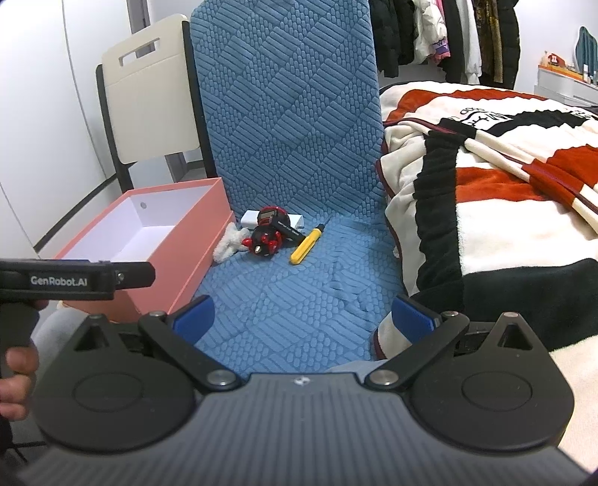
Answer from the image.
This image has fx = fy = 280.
> Which is closer to where the photo was taken from, the spot at 224,333 or the spot at 151,360?
the spot at 151,360
> In this picture, how far from the camera is the spot at 483,58? Report lengths in inches.
43.5 inches
> Can you tell if the spot at 87,104 is closer to the camera than the spot at 517,181?
nope
> For this image, is the spot at 356,205 less than 10 inches away from the camera?
nope
> Estimate the camera's range to the spot at 249,285. Report lengths in inches.
18.1 inches
